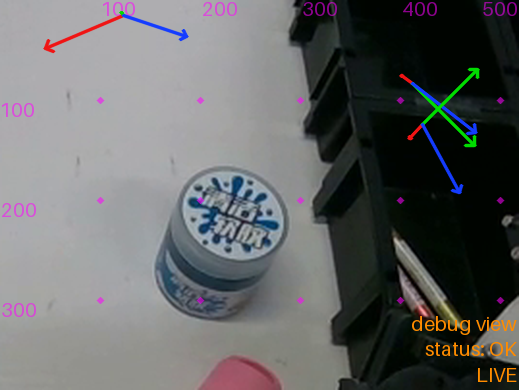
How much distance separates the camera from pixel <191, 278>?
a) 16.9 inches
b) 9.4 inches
a)
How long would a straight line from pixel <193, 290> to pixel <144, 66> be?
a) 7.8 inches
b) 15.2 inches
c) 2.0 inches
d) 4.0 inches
a)
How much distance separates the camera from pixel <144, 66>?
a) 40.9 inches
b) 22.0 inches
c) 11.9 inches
b)
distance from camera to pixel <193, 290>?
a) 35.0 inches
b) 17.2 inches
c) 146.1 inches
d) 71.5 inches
b)
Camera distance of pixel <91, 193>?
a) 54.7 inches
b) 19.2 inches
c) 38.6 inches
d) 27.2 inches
b)
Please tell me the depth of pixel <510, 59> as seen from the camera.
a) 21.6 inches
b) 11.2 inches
a)
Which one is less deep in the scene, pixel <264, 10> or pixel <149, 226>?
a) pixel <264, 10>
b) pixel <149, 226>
b)
